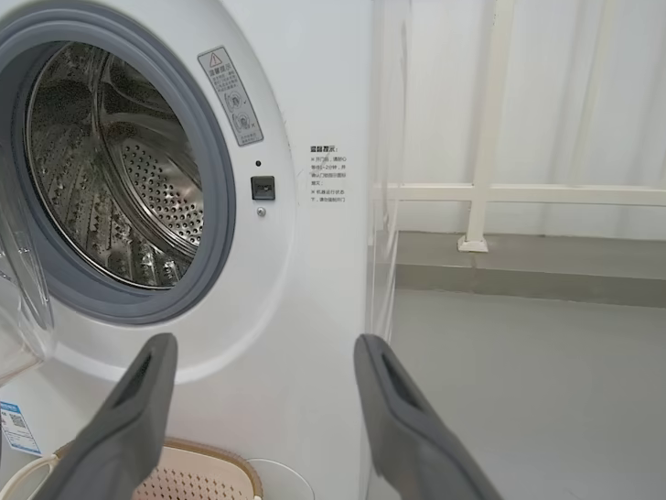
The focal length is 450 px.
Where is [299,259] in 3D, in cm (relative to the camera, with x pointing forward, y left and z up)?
(43.1, 3.3, -0.9)

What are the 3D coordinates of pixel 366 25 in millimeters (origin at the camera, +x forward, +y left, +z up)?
(358, -21, 162)

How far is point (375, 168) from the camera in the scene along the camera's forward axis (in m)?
0.415

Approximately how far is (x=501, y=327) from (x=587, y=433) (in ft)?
1.176

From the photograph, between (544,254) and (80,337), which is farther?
(544,254)

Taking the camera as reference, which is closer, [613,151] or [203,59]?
[203,59]

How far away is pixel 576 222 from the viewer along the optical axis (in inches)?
57.66

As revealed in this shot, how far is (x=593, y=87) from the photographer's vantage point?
127.4 centimetres

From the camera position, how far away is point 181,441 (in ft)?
1.795

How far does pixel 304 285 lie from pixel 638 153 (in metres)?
1.236

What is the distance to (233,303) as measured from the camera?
48.5 centimetres

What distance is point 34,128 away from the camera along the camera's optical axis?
56.6 centimetres

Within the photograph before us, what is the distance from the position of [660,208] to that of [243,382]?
4.535 ft

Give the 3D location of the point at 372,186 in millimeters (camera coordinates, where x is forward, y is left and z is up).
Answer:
(414, -32, 54)

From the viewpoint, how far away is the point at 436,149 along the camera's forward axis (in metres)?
1.402

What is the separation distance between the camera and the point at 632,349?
1.052 m

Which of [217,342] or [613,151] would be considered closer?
[217,342]

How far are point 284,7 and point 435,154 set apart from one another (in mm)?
1098

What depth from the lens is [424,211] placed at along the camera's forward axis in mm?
1466

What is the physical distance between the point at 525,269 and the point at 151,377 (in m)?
1.300

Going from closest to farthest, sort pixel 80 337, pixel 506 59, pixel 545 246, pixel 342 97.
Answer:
pixel 342 97, pixel 80 337, pixel 506 59, pixel 545 246

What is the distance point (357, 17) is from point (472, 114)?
3.546ft

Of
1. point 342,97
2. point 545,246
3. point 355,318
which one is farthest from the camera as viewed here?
point 545,246
